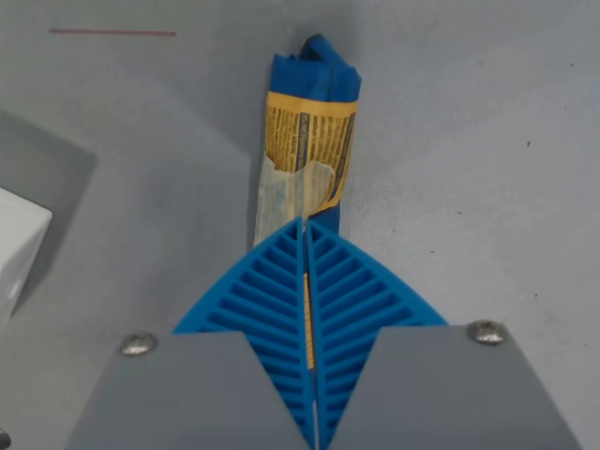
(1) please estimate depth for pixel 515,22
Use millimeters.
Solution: About 208 mm.
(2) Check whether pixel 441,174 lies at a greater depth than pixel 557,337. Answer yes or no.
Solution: no
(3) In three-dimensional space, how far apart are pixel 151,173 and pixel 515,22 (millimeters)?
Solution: roughly 151 mm
